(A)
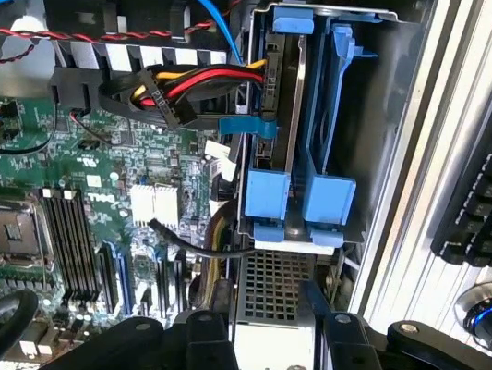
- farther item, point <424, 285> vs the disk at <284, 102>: Point <424, 285>.
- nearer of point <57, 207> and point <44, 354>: Point <57, 207>.
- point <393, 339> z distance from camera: 10.0 cm.
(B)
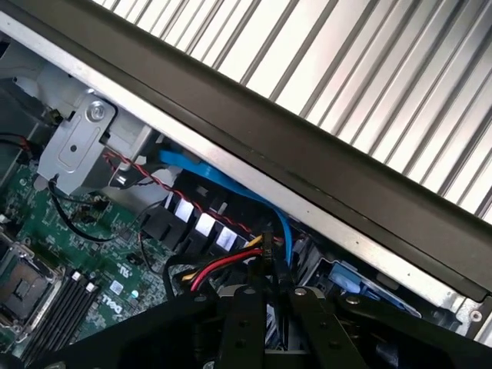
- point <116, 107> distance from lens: 26.0 cm.
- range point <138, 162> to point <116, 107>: 8.6 cm.
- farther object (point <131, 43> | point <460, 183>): Point <460, 183>.
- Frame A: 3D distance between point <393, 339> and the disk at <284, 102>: 11.1 cm.
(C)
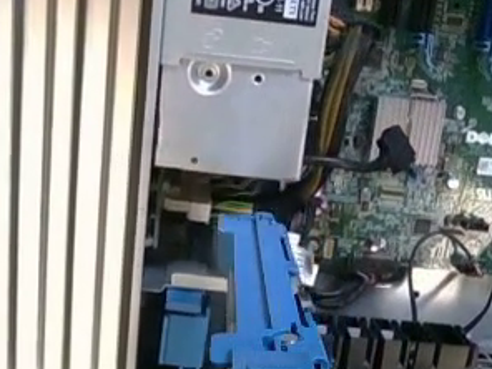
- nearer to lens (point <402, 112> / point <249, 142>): Point <249, 142>.
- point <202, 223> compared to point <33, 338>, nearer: Point <202, 223>.
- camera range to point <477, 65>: 42.7 cm.
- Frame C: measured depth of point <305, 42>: 26.9 cm.
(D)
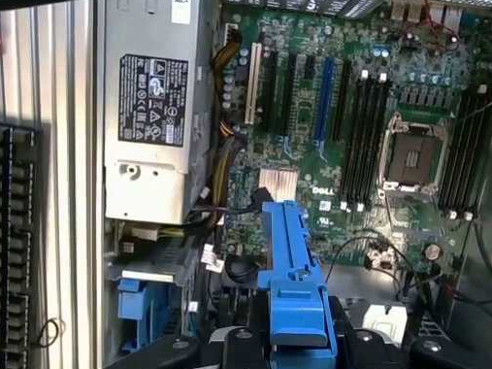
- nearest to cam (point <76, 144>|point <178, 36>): Point <178, 36>.
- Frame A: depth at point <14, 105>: 31.5 cm.
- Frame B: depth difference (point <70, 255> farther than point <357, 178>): 19.1 cm.
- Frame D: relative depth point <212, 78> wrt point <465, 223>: -7.7 cm.
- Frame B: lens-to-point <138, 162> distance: 20.3 cm.
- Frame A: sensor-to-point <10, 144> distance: 33.3 cm.
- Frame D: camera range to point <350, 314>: 45.9 cm.
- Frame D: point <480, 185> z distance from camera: 45.1 cm.
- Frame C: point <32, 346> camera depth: 47.6 cm.
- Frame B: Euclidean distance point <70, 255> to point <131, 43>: 26.7 cm.
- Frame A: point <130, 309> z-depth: 42.4 cm.
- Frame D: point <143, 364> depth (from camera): 9.2 cm.
